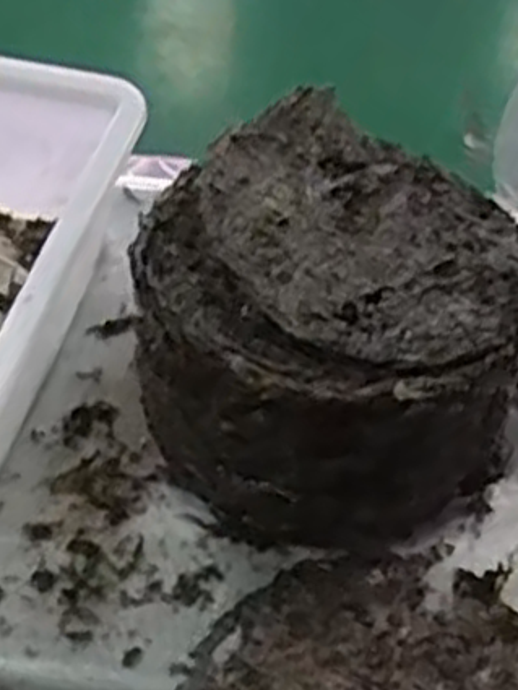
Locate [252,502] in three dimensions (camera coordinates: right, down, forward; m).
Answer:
(-0.003, 0.083, 0.609)

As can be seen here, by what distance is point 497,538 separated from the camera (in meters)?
0.646

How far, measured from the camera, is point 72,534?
2.089 ft

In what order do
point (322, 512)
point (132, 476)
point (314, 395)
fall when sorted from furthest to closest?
point (132, 476) > point (322, 512) > point (314, 395)

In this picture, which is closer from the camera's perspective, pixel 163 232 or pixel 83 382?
pixel 163 232

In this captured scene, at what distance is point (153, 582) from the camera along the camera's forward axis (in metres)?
0.621

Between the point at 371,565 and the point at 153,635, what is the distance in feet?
0.389

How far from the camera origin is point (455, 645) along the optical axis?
0.587 meters

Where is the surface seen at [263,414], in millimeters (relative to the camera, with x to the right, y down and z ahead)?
(3, 33, 551)

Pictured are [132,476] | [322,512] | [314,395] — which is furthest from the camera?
[132,476]

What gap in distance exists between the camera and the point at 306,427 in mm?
549

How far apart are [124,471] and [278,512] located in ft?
0.349

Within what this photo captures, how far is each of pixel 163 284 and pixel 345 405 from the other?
120 millimetres

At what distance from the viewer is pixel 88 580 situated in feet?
2.040

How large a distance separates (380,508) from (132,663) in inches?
5.84

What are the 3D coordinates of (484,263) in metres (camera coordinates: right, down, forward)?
(0.118, -0.042, 0.590)

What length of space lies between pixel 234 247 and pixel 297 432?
0.104 m

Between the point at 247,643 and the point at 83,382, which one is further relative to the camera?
the point at 83,382

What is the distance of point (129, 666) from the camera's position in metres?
0.592

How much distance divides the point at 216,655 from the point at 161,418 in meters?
0.133

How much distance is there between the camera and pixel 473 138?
6.626 feet

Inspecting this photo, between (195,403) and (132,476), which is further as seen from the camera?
(132,476)

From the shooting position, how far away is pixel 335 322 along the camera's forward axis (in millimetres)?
564
